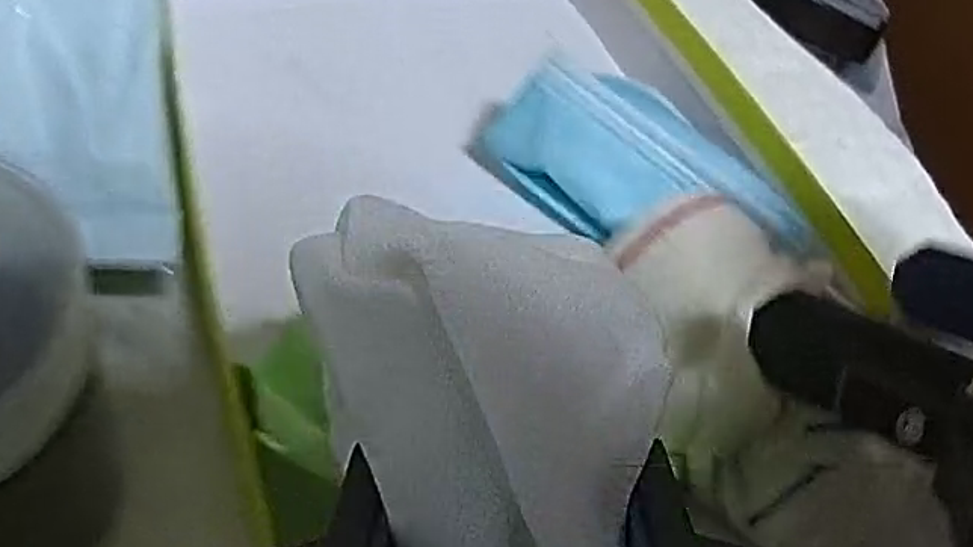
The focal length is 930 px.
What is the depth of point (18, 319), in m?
0.132
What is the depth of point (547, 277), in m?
0.100
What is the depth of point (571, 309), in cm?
10.0
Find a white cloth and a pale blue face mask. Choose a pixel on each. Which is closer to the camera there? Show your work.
White cloth: pixel (499, 372), depth: about 9.3 cm
Pale blue face mask: pixel (599, 153), depth: about 23.1 cm
Comparison: 9.3 < 23.1
Closer: white cloth
